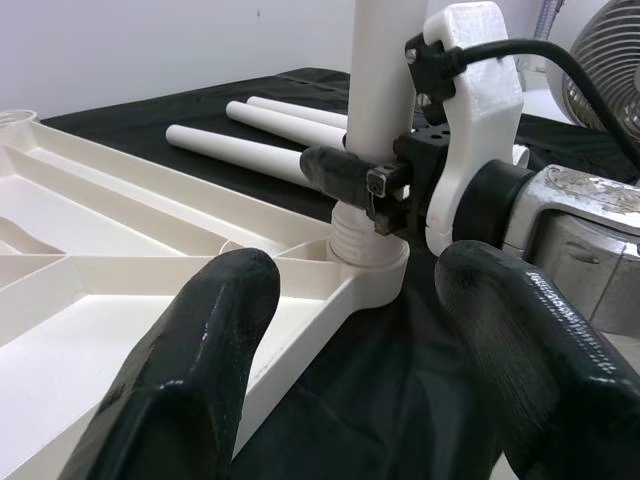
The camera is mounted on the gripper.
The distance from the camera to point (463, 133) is 16.2 cm.
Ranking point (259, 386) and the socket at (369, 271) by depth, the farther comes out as the socket at (369, 271).
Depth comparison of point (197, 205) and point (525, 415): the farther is point (197, 205).
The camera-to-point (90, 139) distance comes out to 46.6 cm.
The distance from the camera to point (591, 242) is 13.8 cm.
